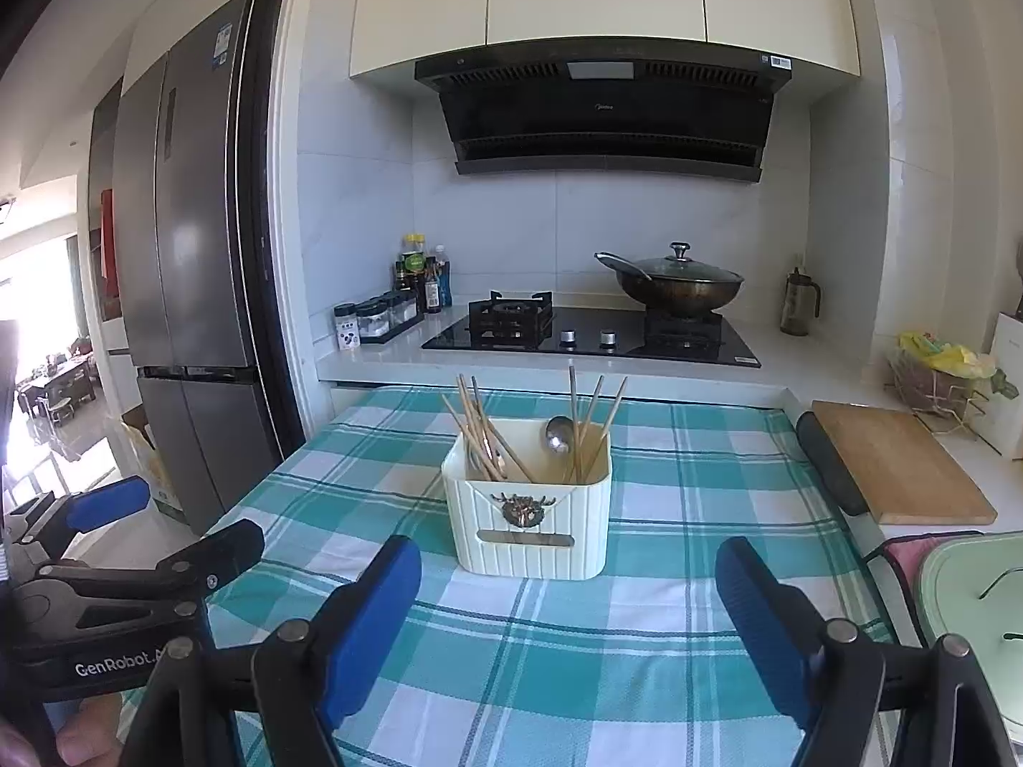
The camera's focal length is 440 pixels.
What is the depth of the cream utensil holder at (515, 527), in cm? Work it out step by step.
Physical span: about 15.3 cm
Opposite edges: (447, 494), (609, 502)
Span in the image = sqrt((609 - 447)^2 + (502 - 494)^2) = 162 px
Depth = focal length * physical span / span in the image = 440 * 15.3 / 162 = 41.6 cm
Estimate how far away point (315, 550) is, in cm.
45.7
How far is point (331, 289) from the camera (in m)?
0.939
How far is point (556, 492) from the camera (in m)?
0.389
